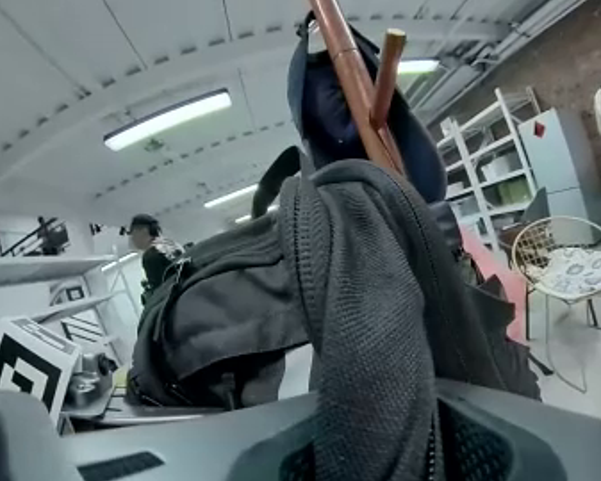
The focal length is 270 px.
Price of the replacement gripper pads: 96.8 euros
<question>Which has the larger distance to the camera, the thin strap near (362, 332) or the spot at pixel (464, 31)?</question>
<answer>spot at pixel (464, 31)</answer>
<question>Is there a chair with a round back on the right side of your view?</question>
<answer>Yes, there is.</answer>
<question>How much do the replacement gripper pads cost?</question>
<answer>The replacement gripper pads cost 96.8 euros.</answer>
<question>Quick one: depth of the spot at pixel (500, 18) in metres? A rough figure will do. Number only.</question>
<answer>2.0</answer>
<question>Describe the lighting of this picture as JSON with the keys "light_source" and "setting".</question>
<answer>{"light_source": "ceiling strip lights", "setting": "indoor"}</answer>
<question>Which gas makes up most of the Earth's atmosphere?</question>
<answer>Nitrogen makes up most of the Earth's atmosphere.</answer>
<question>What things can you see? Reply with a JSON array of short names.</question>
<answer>["black backpack", "wooden pole with a peg", "dark blue hanging item", "person in a dark cap", "chair", "white shelves", "ceiling lights", "black and white marker board"]</answer>
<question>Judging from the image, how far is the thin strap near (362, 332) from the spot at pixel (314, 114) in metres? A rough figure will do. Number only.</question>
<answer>0.3</answer>
